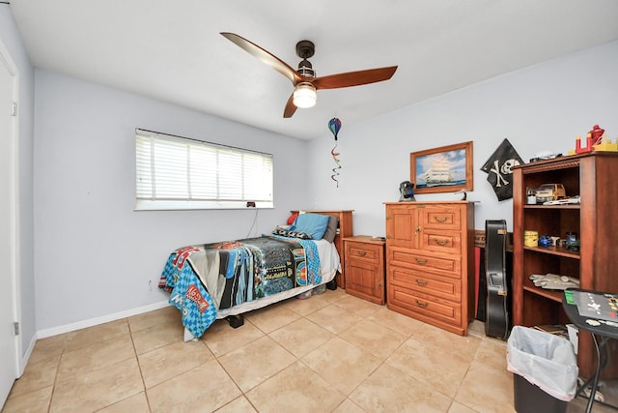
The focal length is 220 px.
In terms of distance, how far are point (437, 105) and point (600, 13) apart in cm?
127

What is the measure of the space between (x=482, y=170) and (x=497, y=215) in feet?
1.65

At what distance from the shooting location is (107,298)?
2430 millimetres

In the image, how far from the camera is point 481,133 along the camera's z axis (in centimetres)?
243

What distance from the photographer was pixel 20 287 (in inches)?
66.0

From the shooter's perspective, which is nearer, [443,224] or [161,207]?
[443,224]

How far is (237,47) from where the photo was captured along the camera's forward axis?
186cm

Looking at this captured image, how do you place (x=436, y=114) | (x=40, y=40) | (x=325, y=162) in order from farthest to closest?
(x=325, y=162) > (x=436, y=114) > (x=40, y=40)

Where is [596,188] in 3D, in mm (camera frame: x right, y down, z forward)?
(1804, -115, 1382)

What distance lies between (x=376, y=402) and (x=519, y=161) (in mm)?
2522

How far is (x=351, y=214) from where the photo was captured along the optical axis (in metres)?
3.57

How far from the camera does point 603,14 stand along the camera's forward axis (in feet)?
5.10

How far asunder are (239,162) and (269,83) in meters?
1.53

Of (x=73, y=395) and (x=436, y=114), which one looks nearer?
(x=73, y=395)

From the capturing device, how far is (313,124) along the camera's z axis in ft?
11.7

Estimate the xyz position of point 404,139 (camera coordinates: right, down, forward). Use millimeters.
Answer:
(1317, -923, 3047)

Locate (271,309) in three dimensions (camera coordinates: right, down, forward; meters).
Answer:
(-0.46, 1.26, 2.69)

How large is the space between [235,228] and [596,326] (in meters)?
3.49

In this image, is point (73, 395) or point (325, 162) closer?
point (73, 395)

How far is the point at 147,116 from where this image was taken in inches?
107

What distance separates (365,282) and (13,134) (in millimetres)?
3534

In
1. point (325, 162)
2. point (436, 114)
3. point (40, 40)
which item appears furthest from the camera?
point (325, 162)

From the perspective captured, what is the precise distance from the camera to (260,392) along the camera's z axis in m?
1.48
